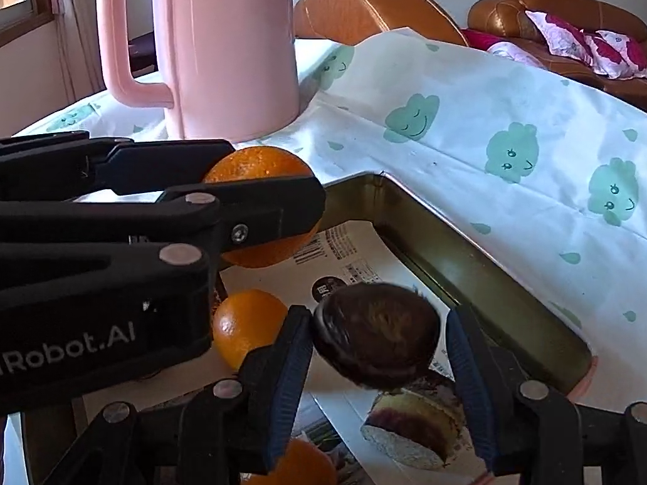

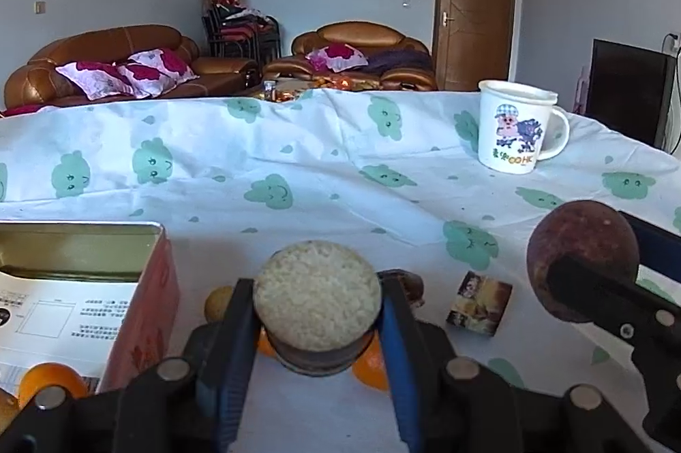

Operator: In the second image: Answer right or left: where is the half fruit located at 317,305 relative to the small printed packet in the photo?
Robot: Left.
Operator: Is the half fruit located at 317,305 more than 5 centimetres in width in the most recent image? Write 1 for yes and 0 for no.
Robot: 0
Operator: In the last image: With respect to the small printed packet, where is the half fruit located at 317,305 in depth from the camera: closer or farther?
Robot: Closer.
